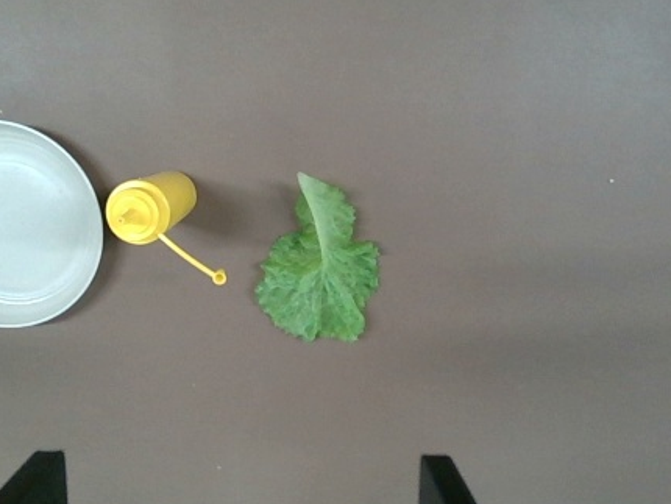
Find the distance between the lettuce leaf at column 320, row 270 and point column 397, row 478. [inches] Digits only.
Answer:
9.7
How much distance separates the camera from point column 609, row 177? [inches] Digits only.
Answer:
23.2
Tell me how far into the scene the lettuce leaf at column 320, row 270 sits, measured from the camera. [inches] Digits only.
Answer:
22.5
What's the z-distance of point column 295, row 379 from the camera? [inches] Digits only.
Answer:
24.2
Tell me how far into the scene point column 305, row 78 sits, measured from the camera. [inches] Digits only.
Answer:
21.8
